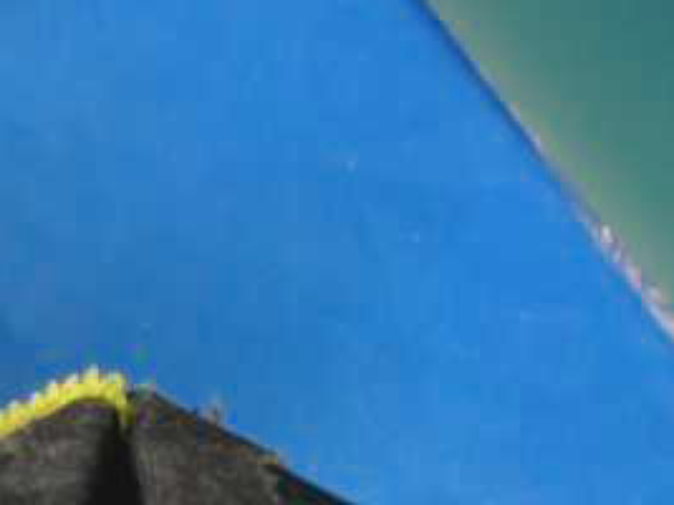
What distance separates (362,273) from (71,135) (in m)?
0.074

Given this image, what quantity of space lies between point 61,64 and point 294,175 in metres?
0.061

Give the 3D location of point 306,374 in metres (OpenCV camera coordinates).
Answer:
(-0.006, 0.026, 0.354)

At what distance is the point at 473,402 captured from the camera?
354mm

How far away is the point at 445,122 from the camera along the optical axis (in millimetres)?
387

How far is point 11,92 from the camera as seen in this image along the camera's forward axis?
379 millimetres

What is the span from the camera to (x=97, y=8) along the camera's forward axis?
1.281ft

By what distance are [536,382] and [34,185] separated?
0.392ft

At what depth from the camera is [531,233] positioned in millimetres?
374

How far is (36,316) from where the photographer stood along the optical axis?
1.163ft

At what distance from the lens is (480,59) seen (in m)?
0.397

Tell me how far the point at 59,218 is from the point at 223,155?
4.0 centimetres

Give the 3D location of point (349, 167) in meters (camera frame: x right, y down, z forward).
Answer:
(0.003, -0.019, 0.378)

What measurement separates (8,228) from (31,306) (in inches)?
0.79

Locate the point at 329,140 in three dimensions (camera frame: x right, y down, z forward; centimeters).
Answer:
(-0.2, -2.6, 38.1)

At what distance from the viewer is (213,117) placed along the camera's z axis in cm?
38.1

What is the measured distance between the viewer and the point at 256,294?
361 millimetres

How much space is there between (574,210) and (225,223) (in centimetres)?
7.8
